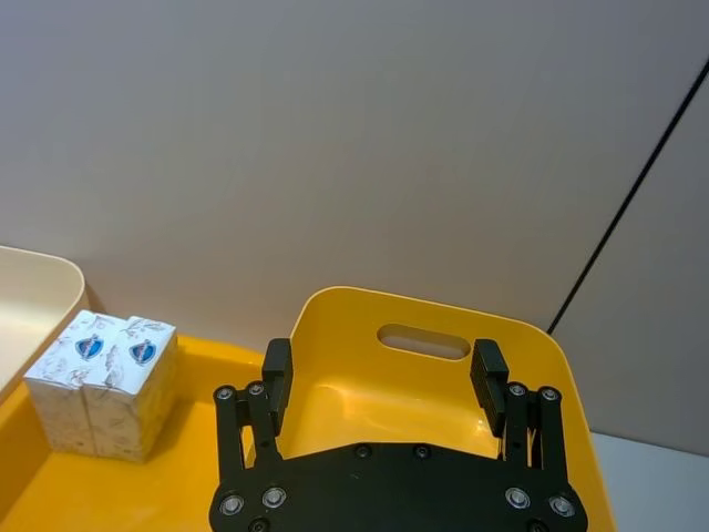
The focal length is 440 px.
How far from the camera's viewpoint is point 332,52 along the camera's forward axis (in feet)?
0.805

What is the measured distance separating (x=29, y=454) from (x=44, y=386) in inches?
3.09

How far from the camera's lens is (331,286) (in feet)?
1.178

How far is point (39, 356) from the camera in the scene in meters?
0.317

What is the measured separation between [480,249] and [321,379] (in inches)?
7.68

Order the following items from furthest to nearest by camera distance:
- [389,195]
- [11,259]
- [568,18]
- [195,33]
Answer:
[11,259] > [389,195] > [195,33] > [568,18]

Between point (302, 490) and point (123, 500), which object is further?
point (123, 500)

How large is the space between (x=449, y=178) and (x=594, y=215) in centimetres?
9.6

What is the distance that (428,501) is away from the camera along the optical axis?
0.107 metres

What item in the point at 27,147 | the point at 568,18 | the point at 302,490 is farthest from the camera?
the point at 27,147

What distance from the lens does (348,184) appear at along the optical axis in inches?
11.69

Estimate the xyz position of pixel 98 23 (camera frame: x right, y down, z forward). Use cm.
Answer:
(-15.4, -14.4, 25.7)

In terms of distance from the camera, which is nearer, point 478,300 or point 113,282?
point 478,300

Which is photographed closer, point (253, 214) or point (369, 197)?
point (369, 197)

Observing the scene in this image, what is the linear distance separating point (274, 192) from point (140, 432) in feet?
0.636

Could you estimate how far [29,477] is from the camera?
1.025 feet

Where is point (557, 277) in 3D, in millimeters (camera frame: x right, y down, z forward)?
(146, 8, 315)

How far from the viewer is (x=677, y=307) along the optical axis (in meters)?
0.310

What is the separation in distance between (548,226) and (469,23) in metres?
0.139

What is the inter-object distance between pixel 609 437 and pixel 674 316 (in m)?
0.156

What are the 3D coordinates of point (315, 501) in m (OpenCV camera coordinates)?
(-0.010, 0.058, 0.107)

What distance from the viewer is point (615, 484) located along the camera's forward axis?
14.68 inches

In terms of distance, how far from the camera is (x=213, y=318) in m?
0.409
